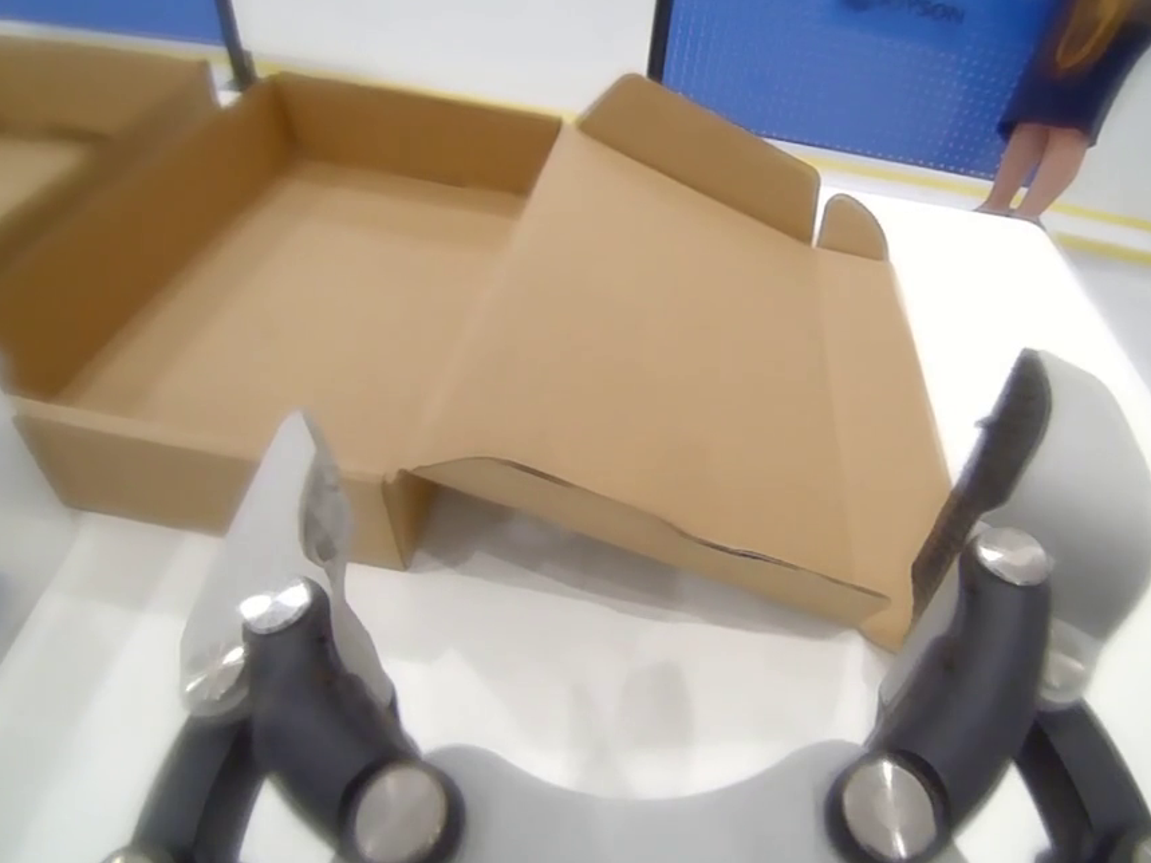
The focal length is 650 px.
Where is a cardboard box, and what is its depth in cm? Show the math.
Pixel: (608, 328)
Edge pixels: (33, 244), (923, 387)
Span in pixels = sqrt((923 - 33)^2 + (387 - 244)^2) = 901 px
Actual span: about 49.3 cm
Depth = focal length * actual span / span in pixels = 650 * 49.3 / 901 = 35.6 cm
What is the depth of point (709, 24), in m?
2.09
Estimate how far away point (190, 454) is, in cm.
23.4
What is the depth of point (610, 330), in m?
0.33
